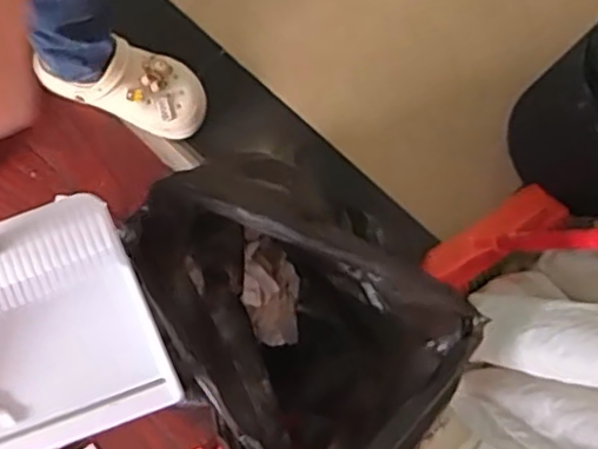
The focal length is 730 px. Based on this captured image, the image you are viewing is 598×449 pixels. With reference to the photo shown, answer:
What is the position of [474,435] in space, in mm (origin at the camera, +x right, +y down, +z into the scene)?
(199, 250, 922)

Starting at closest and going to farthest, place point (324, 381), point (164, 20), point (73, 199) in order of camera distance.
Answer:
point (73, 199) < point (324, 381) < point (164, 20)

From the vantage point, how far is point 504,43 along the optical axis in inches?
44.53

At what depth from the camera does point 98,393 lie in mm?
710

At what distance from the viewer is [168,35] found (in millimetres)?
1080

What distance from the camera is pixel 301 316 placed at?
918 millimetres

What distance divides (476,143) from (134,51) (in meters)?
0.493

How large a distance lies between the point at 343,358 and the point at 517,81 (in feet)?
1.607

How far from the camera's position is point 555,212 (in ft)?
3.372

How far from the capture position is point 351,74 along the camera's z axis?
1126mm

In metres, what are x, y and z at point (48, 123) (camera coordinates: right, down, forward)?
(-0.357, -0.145, 0.994)

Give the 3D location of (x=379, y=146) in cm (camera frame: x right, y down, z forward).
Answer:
(10.7, -11.1, 108.9)

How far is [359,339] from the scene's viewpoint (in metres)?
0.903

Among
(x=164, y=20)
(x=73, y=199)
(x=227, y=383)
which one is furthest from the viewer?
(x=164, y=20)

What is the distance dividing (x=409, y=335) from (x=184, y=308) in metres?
0.267

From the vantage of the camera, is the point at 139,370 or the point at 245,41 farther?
the point at 245,41

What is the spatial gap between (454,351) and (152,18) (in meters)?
0.656

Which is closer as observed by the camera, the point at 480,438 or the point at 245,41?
the point at 480,438

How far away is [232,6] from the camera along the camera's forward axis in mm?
1157

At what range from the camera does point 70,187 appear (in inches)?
38.64

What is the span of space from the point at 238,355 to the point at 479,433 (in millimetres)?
296

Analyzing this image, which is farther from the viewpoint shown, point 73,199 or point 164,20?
point 164,20

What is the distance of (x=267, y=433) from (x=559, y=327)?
303mm
